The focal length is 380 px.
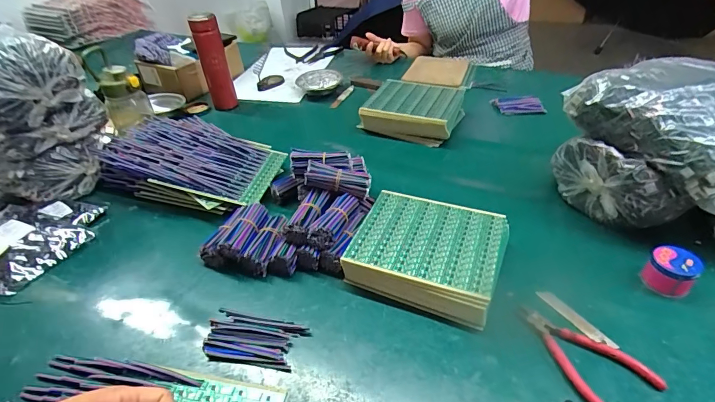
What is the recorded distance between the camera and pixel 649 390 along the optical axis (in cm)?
40.6

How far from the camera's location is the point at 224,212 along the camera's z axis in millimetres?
669

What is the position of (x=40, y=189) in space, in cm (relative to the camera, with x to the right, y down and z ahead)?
(-56.7, -2.1, 68.7)

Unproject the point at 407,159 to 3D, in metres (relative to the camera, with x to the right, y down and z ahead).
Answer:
(0.104, -0.086, 0.797)

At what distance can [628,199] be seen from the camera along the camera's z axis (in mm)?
542

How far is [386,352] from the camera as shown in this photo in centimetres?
45.9

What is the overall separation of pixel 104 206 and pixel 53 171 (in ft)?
0.368

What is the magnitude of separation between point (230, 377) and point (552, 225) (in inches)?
20.75

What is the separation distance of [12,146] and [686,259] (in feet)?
3.322

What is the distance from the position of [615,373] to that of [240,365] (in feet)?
1.373

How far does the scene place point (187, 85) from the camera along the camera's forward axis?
1078mm

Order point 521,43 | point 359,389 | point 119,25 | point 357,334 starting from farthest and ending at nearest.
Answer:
point 119,25
point 521,43
point 357,334
point 359,389

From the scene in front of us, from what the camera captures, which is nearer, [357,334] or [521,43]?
[357,334]

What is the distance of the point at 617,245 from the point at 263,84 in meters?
0.923

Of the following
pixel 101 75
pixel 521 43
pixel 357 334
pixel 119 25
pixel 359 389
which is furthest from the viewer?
pixel 119 25

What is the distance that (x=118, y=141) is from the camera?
2.422ft

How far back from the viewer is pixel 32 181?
67.9 cm

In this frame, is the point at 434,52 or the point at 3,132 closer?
the point at 3,132

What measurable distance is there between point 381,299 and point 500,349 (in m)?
0.158

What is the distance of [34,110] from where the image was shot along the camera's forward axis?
63.4cm

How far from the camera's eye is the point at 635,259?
547 millimetres

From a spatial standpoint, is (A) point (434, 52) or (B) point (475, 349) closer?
(B) point (475, 349)

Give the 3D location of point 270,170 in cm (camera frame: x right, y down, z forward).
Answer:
(-16.7, -5.9, 73.2)
